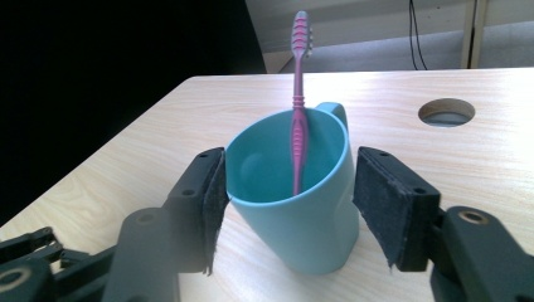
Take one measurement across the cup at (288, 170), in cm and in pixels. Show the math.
Real size: about 11.8 cm
Edge pixels: (280, 114), (305, 272)
Size in pixels = sqrt((305 - 280)^2 + (272 - 114)^2) = 160 px
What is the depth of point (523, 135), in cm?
23.6
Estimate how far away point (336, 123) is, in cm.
17.7
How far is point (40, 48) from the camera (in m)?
1.045
